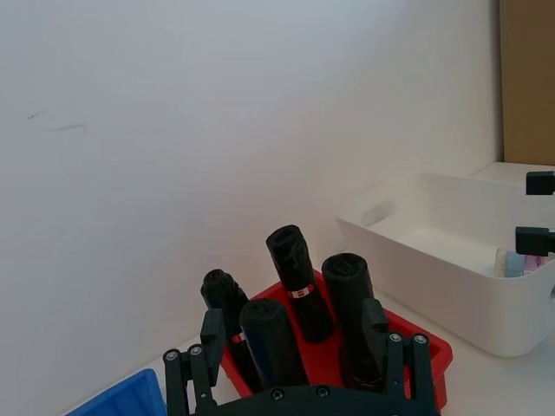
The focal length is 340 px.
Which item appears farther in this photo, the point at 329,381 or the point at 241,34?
the point at 241,34

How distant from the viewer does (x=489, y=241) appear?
51.9cm

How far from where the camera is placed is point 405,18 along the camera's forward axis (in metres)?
0.632

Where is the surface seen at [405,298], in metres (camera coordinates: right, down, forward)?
(0.170, 0.128, 0.457)

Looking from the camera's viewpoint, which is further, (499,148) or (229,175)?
(499,148)

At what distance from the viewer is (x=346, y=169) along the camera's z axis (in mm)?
629

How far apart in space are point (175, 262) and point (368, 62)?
47.4 centimetres

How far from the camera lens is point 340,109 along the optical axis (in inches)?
23.60

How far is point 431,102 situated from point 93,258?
2.226 ft

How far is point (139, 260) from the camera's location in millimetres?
480

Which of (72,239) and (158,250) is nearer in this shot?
(72,239)

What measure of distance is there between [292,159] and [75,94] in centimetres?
31.9

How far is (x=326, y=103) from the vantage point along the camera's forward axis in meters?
0.583

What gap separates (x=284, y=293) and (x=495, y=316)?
0.839 feet

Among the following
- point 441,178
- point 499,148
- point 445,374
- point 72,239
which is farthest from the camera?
point 499,148

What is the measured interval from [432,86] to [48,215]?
70.8cm

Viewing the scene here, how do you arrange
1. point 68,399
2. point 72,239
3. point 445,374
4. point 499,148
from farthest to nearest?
1. point 499,148
2. point 68,399
3. point 72,239
4. point 445,374

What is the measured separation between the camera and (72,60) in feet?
1.325

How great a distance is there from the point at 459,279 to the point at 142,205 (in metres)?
0.399

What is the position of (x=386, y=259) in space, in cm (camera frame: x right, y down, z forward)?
(14.3, 7.5, 45.6)

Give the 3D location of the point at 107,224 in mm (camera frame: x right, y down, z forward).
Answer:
(-227, 29, 452)

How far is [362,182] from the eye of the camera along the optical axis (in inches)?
25.74

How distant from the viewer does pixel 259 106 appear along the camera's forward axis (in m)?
0.526
